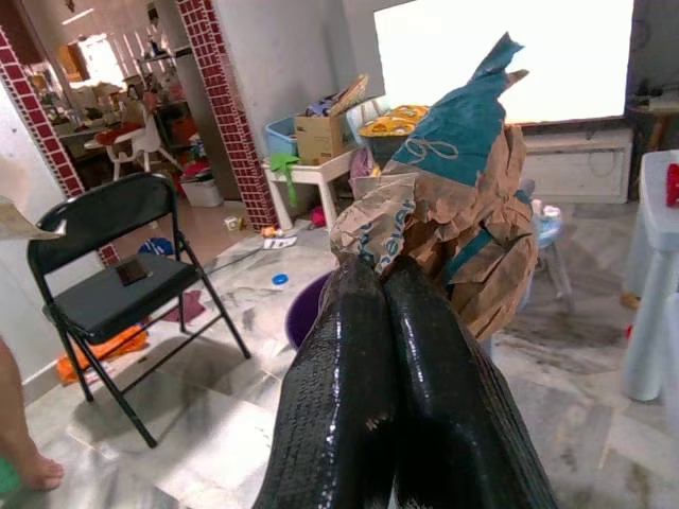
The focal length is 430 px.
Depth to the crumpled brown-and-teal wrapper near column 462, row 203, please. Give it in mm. It's about 115 millimetres away.
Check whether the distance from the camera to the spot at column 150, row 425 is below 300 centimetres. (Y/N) Y.
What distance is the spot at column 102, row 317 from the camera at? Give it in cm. Around 117.1 centimetres.
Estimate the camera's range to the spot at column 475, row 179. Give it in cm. Depth: 11.7 centimetres.
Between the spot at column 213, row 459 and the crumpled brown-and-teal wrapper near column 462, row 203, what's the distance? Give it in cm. Just about 120.2 centimetres.
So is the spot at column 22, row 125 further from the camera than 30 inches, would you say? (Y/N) Y.
